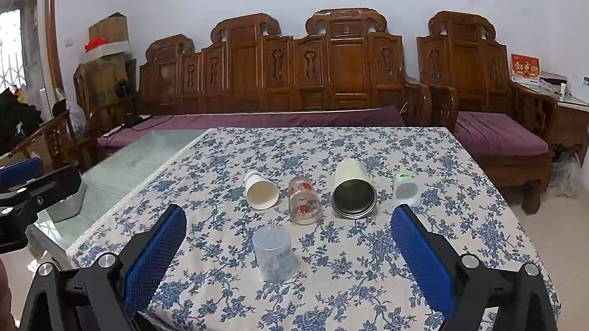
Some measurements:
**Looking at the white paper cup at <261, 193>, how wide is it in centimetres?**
Approximately 8.3 cm.

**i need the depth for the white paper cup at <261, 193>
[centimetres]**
53.4 cm, roughly.

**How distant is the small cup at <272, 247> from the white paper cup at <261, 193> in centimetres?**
My estimate is 21.0 cm.

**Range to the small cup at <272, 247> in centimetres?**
That's 33.0 cm.

